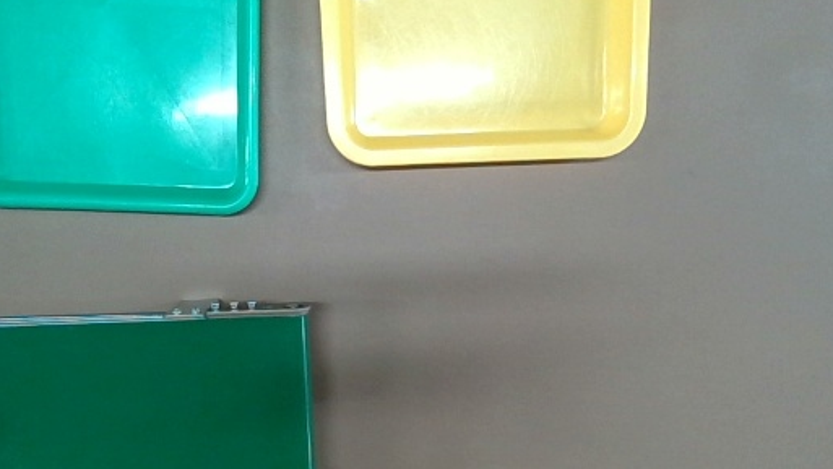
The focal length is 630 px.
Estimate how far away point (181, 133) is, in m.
0.536
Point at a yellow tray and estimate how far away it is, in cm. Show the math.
Location: (487, 21)
Edges: (323, 33), (647, 33)
Size in the image = 647 − 323 = 324 px
Real size ≈ 26.4 cm
Distance = focal length × real size / size in the image = 630 × 26.4 / 324 = 51.3 cm
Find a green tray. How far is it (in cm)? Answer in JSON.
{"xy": [143, 403], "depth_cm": 50.8}
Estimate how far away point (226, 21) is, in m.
0.521
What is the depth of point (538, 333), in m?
0.577
